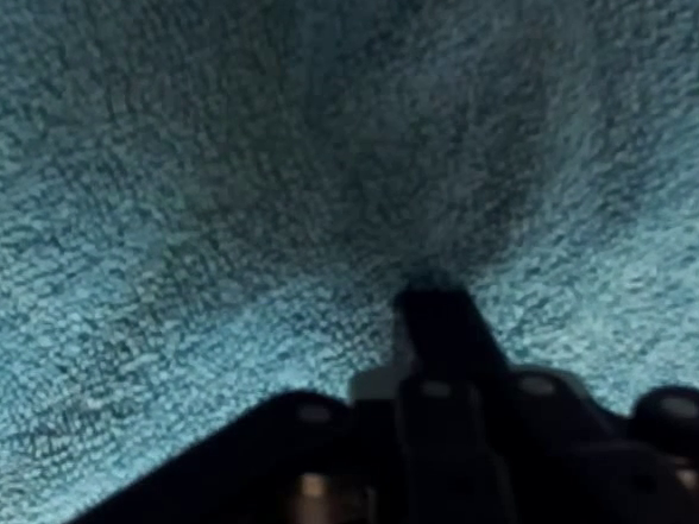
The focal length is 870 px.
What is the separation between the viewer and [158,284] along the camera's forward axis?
0.523ft

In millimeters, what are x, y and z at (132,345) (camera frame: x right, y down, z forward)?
(-41, 16, 163)

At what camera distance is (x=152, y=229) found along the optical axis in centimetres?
15.5

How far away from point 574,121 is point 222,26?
0.063m

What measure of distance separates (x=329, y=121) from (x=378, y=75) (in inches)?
0.45

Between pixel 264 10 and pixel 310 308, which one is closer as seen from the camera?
pixel 264 10

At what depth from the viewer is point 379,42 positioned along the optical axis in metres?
0.146

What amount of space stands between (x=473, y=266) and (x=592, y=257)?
2.2 cm

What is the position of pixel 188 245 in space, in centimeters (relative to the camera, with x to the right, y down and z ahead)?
(-3.0, -0.3, 15.7)

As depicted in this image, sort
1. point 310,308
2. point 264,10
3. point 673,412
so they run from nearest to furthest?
1. point 673,412
2. point 264,10
3. point 310,308

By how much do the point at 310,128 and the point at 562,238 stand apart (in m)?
0.051

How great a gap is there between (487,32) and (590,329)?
62mm

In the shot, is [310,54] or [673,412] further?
[310,54]

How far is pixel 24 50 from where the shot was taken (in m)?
0.140

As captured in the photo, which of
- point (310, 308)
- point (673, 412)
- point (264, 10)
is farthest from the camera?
point (310, 308)

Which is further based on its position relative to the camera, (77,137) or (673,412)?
(77,137)

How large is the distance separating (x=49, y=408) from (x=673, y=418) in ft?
0.363

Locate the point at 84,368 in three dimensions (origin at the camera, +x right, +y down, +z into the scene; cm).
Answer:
(-5.0, 2.0, 16.3)

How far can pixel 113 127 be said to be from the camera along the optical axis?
147mm

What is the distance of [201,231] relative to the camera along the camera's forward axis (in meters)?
0.157

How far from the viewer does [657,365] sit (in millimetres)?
179

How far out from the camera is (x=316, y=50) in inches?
5.77

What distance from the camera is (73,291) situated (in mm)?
157
